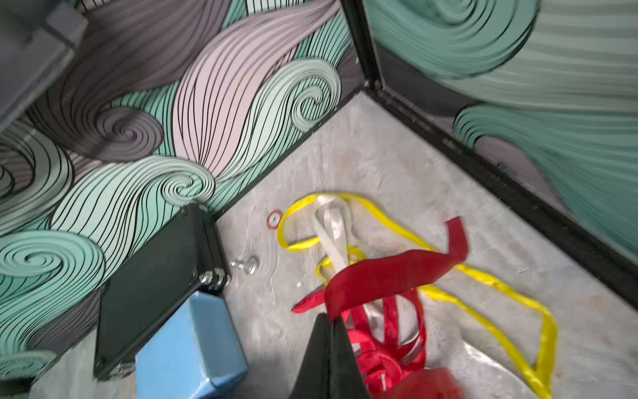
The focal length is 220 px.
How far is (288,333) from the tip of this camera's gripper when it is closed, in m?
0.31

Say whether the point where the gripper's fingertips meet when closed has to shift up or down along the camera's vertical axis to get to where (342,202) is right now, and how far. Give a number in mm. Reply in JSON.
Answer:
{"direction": "up", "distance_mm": 42}

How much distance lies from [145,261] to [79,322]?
337 mm

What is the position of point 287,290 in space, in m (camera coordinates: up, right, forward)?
(-0.152, -0.065, 0.392)

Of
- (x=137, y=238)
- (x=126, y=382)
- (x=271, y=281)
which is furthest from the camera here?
(x=137, y=238)

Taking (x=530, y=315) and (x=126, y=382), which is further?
(x=126, y=382)

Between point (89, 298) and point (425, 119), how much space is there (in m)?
0.88

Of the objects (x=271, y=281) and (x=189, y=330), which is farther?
(x=271, y=281)

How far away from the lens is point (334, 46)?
1.524 feet

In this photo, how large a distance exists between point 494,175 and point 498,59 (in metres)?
0.16

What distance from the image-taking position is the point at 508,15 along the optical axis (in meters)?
0.22

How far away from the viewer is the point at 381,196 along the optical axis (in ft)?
1.29

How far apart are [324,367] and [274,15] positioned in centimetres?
47.4

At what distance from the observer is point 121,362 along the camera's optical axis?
401 mm

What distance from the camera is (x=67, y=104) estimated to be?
33.7cm

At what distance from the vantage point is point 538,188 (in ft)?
1.03

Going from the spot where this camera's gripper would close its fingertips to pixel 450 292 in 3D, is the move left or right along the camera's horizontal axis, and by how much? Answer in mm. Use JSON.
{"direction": "right", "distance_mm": 167}

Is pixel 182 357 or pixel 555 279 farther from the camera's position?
pixel 182 357

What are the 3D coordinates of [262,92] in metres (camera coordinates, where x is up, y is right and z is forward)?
(0.199, -0.127, 0.458)

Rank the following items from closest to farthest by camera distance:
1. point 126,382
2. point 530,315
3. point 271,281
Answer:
point 530,315 < point 271,281 < point 126,382

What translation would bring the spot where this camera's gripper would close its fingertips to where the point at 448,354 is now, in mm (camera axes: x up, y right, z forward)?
(-128, 150, 178)

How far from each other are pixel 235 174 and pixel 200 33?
0.890 ft

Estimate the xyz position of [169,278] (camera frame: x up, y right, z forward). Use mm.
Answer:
(-143, -295, 424)

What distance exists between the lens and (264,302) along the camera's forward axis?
0.40 metres

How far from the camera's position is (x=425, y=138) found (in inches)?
16.04

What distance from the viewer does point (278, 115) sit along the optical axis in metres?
0.51

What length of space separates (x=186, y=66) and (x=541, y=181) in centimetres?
56.1
